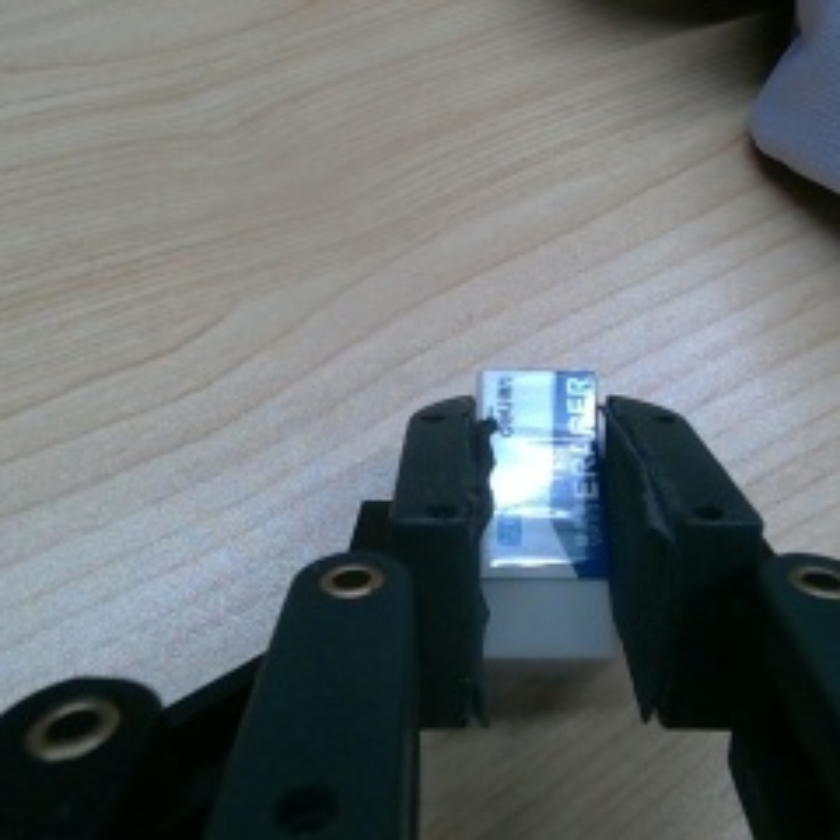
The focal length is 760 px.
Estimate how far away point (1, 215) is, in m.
0.146
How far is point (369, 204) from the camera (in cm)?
14.9
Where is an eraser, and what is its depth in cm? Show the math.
Location: (544, 551)
Edges: (536, 373), (550, 660)
Apparent size = √((550 − 536)² + (660 − 373)²) = 287 px
Physical size ≈ 3.8 cm
Distance from the camera = focal length × physical size / apparent size = 760 × 3.8 / 287 = 10.1 cm
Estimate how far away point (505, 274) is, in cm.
14.0
